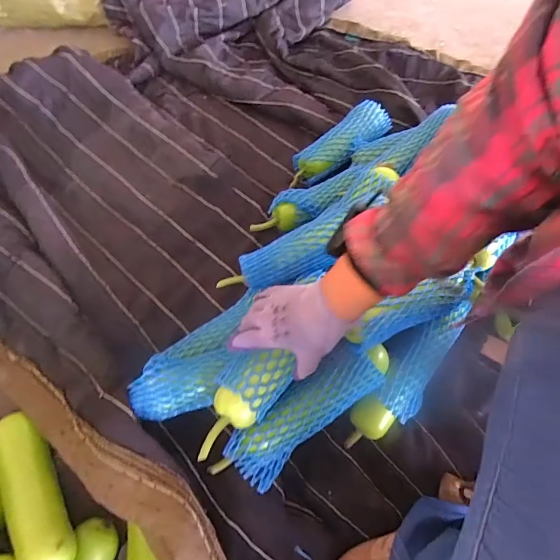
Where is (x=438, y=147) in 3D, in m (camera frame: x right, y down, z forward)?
(0.126, -0.106, 0.317)

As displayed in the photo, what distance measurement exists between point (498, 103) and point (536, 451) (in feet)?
0.71

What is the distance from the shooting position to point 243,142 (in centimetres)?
91.2

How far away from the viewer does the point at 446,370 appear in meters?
0.66

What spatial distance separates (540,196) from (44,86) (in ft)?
3.48

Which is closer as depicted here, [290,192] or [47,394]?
[47,394]

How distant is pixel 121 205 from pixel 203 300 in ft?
0.93

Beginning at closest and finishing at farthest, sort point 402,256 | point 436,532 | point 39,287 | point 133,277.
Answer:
point 402,256, point 436,532, point 39,287, point 133,277

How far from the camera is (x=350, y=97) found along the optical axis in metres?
0.93

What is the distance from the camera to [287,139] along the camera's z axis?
36.03 inches

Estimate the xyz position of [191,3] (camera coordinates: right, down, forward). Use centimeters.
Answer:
(-22.5, -70.4, 101.1)

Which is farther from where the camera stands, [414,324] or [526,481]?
[414,324]

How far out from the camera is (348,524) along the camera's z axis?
54.3 centimetres

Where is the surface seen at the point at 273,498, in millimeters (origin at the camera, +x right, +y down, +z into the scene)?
(-8, 292, 532)

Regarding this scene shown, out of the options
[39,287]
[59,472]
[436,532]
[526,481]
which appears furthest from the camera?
[39,287]

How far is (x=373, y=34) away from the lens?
1.05m

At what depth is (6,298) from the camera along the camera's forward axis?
0.71 meters

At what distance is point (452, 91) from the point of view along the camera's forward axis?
92.4cm

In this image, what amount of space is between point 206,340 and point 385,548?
1.206ft

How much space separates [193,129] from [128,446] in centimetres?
71.4

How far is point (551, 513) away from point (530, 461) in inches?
1.27

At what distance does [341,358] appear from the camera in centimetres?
54.3

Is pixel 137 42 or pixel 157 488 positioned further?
pixel 137 42
